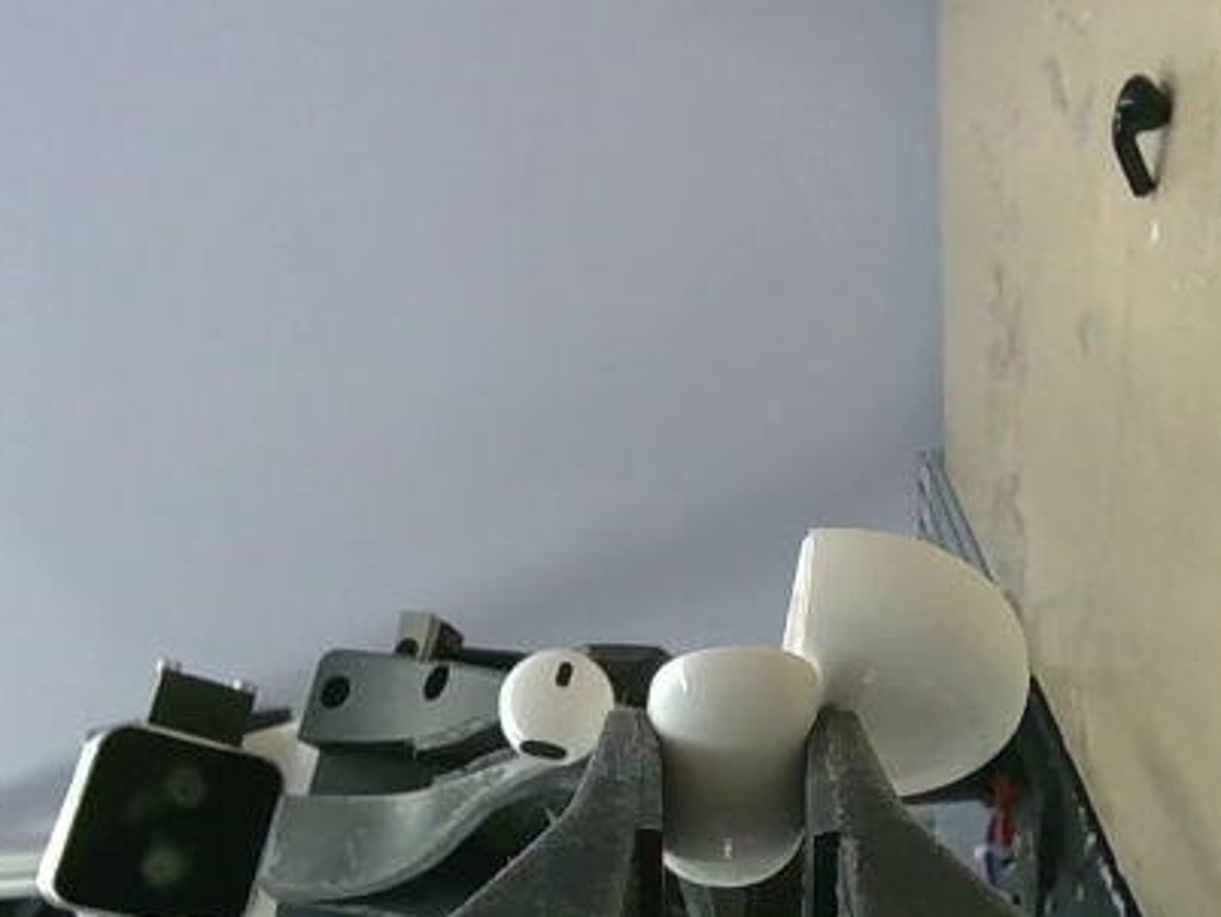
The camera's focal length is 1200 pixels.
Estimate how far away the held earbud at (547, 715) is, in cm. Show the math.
Physical size ≈ 1.6 cm
Opposite edges: (526, 755), (580, 654)
Apparent size = sqrt((580 - 526)^2 + (755 - 654)^2) = 115 px
Depth = focal length * physical size / apparent size = 1200 * 1.6 / 115 = 16.7 cm
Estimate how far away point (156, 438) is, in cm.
83.2
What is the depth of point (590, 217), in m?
0.767
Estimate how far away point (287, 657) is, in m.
0.911
